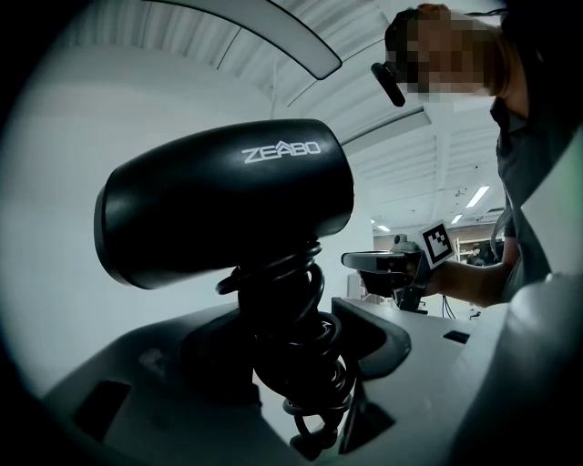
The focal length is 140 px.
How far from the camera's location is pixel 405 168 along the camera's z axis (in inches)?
66.70

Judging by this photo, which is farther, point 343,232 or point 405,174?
point 405,174

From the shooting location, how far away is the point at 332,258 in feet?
3.965

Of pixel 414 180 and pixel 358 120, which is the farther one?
pixel 414 180

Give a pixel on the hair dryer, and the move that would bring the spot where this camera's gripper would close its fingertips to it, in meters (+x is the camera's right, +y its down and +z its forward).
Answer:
(229, 201), offset (-0.040, -0.069, -0.046)

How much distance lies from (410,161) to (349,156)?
3.199ft

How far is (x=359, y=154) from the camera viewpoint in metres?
1.585

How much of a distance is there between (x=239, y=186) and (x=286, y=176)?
0.083ft

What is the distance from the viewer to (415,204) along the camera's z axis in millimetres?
2807

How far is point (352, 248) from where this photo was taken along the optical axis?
1511 millimetres

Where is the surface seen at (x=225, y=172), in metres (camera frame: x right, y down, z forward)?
(-0.033, -0.029, 0.060)

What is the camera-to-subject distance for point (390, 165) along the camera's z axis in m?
1.686

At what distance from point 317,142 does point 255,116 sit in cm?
114.3

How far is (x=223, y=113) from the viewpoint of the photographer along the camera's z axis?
665 mm

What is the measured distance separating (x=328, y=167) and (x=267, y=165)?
36 millimetres

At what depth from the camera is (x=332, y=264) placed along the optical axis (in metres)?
1.209

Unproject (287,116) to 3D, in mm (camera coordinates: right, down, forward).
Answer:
(-52, -1084, 1055)

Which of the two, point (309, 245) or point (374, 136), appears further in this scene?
point (374, 136)
